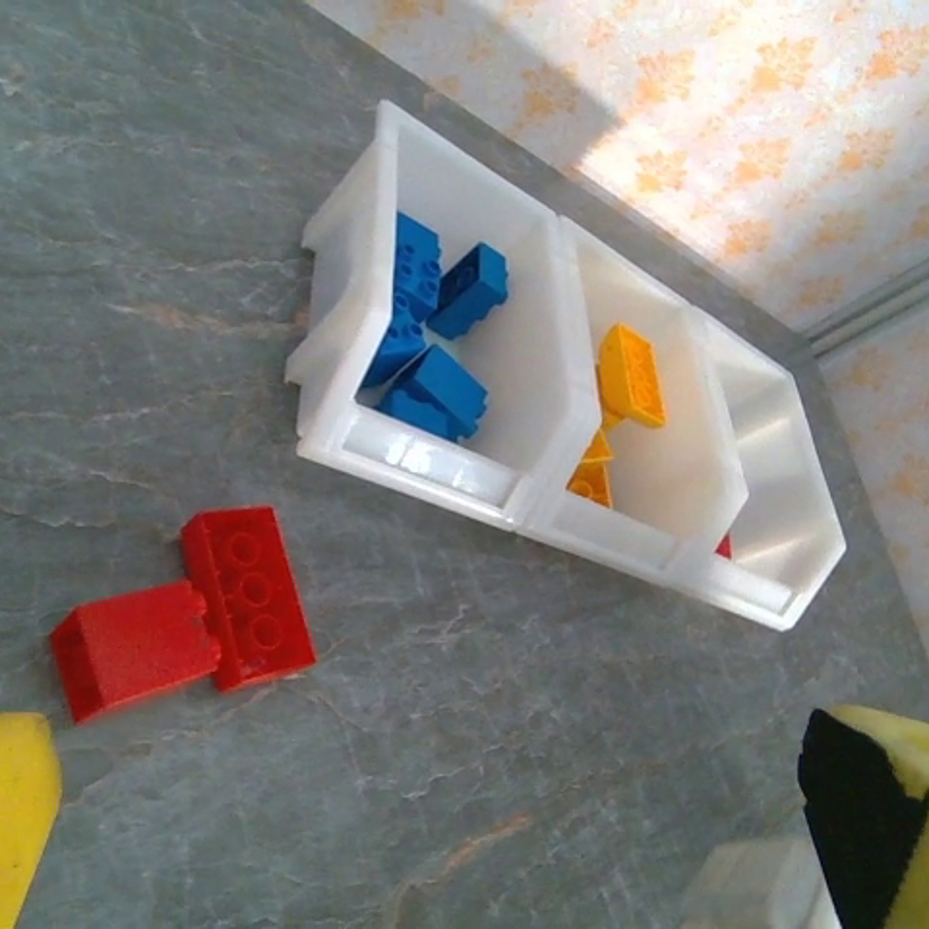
> Picture a shutter sliding down over the image from the top. Which gets covered first: the blue lego seen at (399,347) or the red lego seen at (134,647)? Format: JSON
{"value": "the blue lego"}
> For an observer opposite the camera and looking at it, does the blue lego seen at (399,347) appear to the right of the red lego seen at (134,647)? Format: JSON
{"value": "no"}
> Splitting the picture with one vertical line so the blue lego seen at (399,347) and the red lego seen at (134,647) land on different sides, which side gets the red lego seen at (134,647): left or right? Format: JSON
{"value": "left"}
